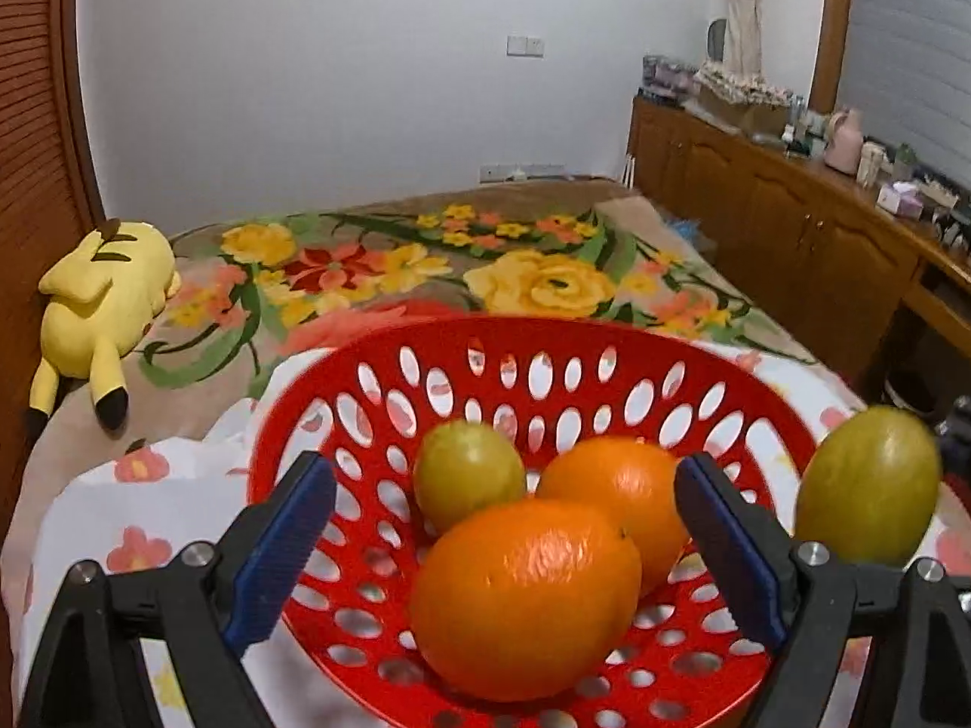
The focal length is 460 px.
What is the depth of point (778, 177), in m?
1.34
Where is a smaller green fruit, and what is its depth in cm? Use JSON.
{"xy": [467, 469], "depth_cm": 21.4}
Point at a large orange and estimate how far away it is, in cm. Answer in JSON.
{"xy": [526, 592], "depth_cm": 12.9}
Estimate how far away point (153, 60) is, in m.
1.20
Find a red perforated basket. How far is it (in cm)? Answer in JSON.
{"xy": [551, 381], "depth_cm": 29.3}
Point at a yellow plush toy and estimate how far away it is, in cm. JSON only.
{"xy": [115, 282], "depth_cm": 61.6}
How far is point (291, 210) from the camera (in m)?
1.85
